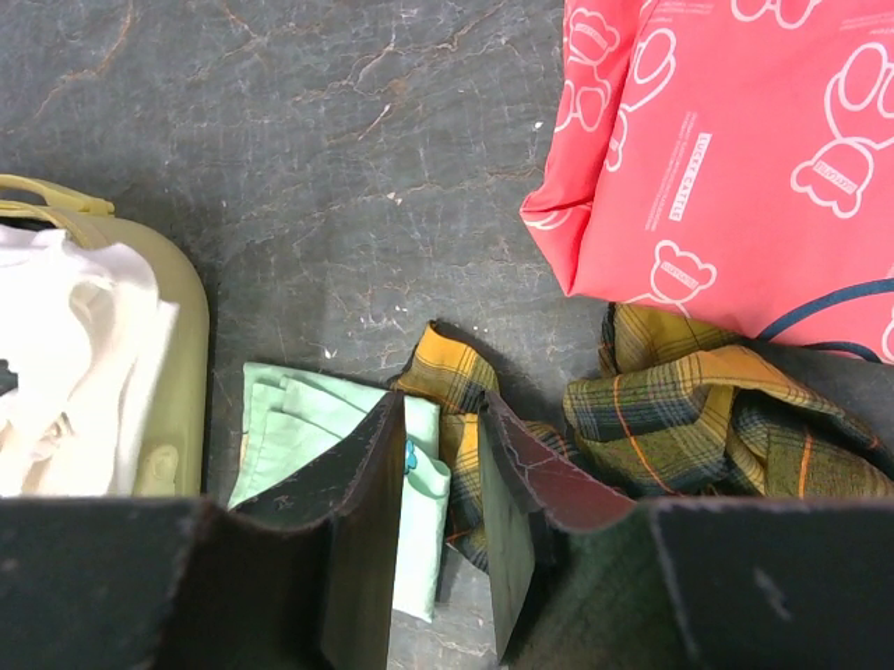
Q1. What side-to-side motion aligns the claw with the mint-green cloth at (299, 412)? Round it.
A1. About 11 centimeters to the left, I think.

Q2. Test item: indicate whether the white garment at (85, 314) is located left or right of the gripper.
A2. Looks like left.

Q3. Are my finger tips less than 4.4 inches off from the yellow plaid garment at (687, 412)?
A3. No.

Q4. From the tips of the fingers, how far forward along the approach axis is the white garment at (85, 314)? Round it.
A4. Roughly 14 centimeters.

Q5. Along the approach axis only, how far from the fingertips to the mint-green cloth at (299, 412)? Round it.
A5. Roughly 14 centimeters ahead of the tips.

